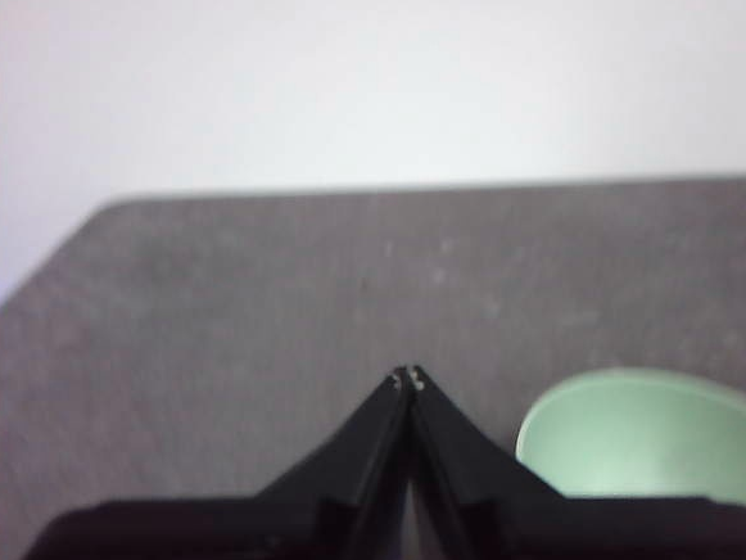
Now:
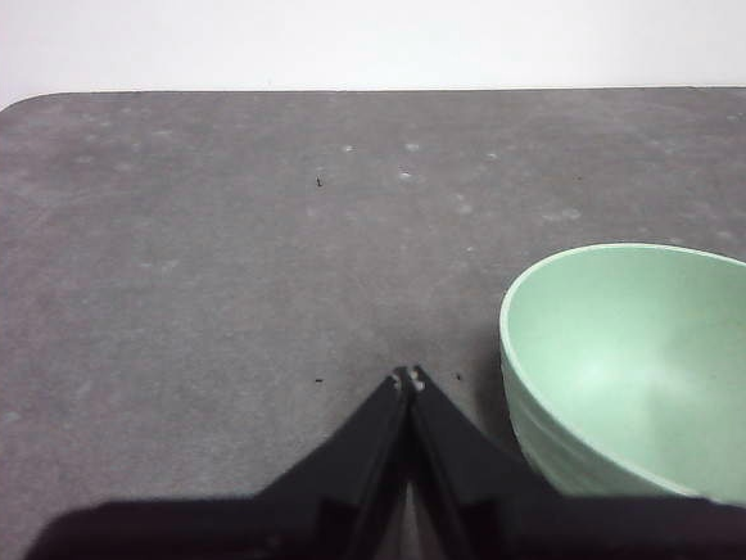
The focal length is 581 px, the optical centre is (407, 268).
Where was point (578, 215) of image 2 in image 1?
[596, 316]
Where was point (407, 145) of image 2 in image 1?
[442, 245]
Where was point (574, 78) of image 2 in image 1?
[597, 171]
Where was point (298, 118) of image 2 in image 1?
[345, 218]
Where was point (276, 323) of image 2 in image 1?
[330, 426]
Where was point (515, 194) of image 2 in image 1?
[539, 295]
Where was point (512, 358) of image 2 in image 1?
hidden
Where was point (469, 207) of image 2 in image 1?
[497, 309]
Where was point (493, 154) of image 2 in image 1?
[520, 253]
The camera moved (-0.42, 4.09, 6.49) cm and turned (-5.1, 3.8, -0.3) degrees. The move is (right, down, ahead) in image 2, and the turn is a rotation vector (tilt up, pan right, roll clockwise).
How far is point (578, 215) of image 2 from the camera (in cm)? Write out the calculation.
Same point in image 1: (596, 316)
Lens distortion: small
With the camera's turn undone = (596, 316) rotated by (5.1, -3.8, 0.3) degrees = (554, 265)
Disparity in y = 265 - 215 = 50 px
Pixels from centre = 265 - 268 = -3 px
Depth = (focal length * move down - pixels from centre * move ahead) / disparity = (581 * 4.09 - (-3) * 6.49) / 50 = (2376.29 - (-19.47)) / 50 = 2395.76 / 50 = 47.9 cm
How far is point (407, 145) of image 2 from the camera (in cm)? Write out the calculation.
Same point in image 1: (442, 245)
Lens distortion: small
With the camera's turn undone = (442, 245) rotated by (5.1, -3.8, 0.3) degrees = (404, 193)
Disparity in y = 193 - 145 = 48 px
Pixels from centre = 193 - 268 = -75 px
Depth = (focal length * move down - pixels from centre * move ahead) / disparity = (581 * 4.09 - (-75) * 6.49) / 48 = (2376.29 - (-486.75)) / 48 = 2863.04 / 48 = 59.6 cm
